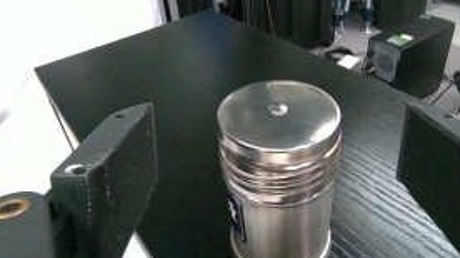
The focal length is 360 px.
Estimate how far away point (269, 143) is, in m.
0.107
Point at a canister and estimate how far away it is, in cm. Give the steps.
Pixel: (279, 190)
Endpoints: (227, 188), (334, 188)
Span in the image = 334 - 227 = 107 px
Actual span ≈ 3.6 cm
Distance = focal length * actual span / span in the image = 360 * 3.6 / 107 = 12.1 cm
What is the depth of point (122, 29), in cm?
182.8
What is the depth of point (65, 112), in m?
0.271
